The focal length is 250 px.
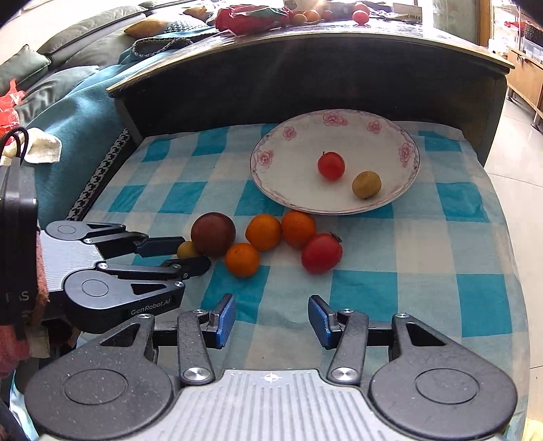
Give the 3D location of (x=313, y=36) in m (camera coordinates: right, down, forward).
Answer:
(0.047, -0.228, 0.212)

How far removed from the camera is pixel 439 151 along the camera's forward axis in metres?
0.240

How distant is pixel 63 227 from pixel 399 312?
0.913 ft

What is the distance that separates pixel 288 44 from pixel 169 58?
0.232 m

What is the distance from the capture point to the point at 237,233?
248mm

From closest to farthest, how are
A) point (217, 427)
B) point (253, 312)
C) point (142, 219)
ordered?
point (217, 427) → point (253, 312) → point (142, 219)

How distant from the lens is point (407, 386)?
1.83 inches

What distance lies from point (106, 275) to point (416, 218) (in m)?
0.254

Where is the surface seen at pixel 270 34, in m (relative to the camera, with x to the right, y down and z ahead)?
(-0.001, -0.259, 0.241)

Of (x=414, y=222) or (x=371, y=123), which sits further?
(x=371, y=123)

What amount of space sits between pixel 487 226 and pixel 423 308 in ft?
0.380

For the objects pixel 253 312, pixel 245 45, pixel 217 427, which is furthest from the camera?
pixel 245 45

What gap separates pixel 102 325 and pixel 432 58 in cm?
38.9

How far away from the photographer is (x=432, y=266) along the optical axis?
0.578 feet

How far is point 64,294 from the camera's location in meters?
0.101

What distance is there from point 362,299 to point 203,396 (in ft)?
0.513

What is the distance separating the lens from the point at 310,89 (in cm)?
28.0

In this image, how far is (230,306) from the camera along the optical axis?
0.114 metres

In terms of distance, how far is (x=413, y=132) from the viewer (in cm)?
26.7

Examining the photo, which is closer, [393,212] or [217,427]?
[217,427]

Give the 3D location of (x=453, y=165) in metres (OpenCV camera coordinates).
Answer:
(0.210, -0.085, 0.225)

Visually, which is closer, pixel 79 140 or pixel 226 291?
pixel 226 291

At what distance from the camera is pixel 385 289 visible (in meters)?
0.178
